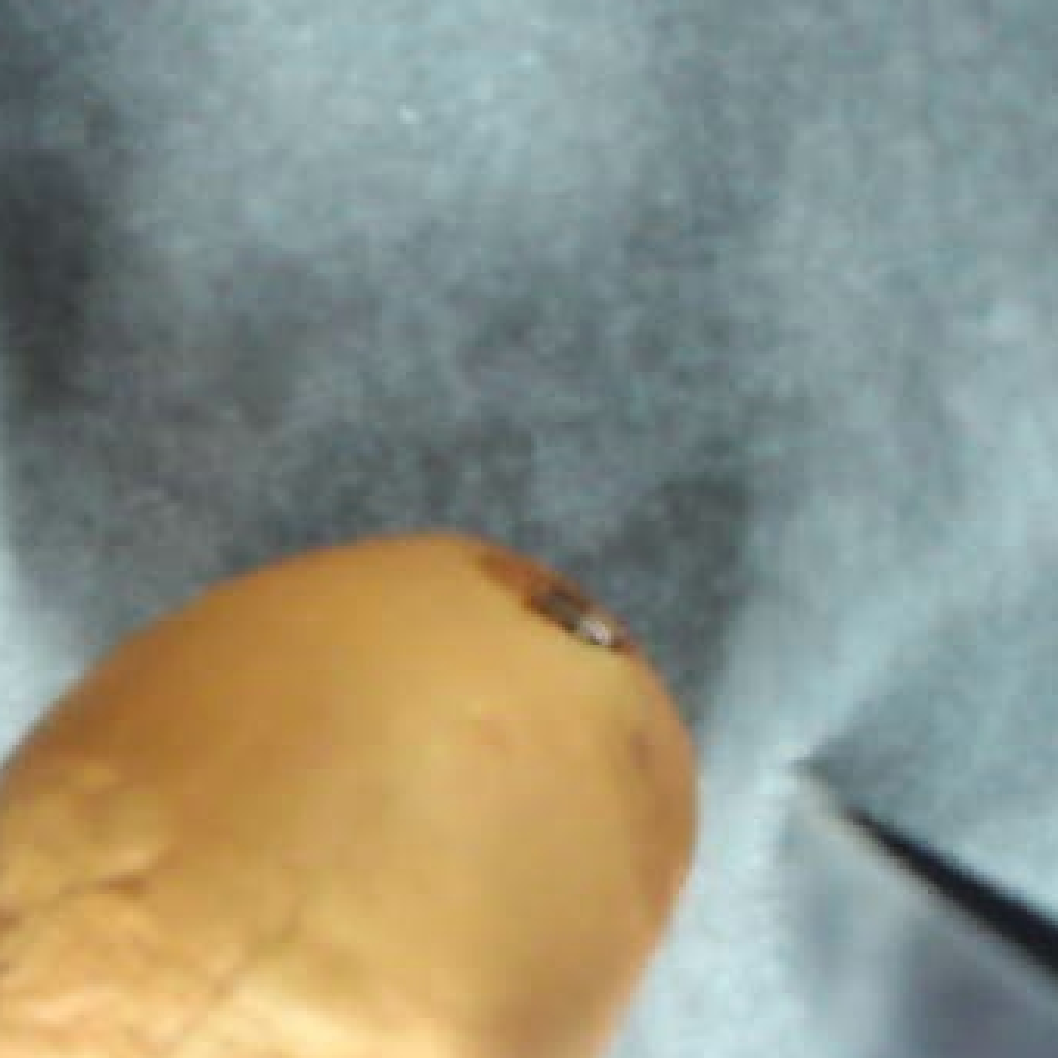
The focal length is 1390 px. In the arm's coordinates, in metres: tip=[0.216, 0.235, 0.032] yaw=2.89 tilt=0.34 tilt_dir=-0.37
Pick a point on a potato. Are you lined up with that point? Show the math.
Potato: pixel (274, 888)
Spot straight below the gripper: (367, 877)
Error right in the image ≈ -0.002 m
Error up in the image ≈ 0.010 m
Image right, in the arm's axes = (cos(yaw), sin(yaw)) = (cos(2.89), sin(2.89)) = (-0.969, 0.249)
Image up, in the arm's axes = (-sin(yaw), cos(yaw)) = (-0.249, -0.969)
Move = error right × image right + error up × image up = -0.002 × (-0.969, 0.249) + 0.010 × (-0.249, -0.969) = (-0.001, -0.010) m
Target = tip + move = (0.216, 0.235) + (-0.001, -0.010) = (0.215, 0.225) m
Length of the move = √((-0.001)² + (-0.010)²) = 0.010 m
Lined up (within 0.02 m)? 0.010 < 0.02, so yes
